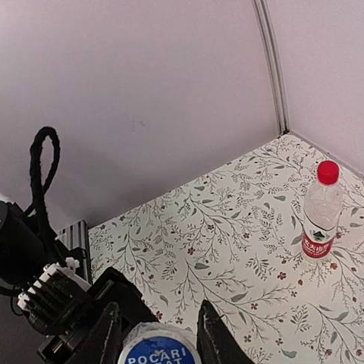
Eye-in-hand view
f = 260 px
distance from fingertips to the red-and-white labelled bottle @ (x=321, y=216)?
Roughly 13 in
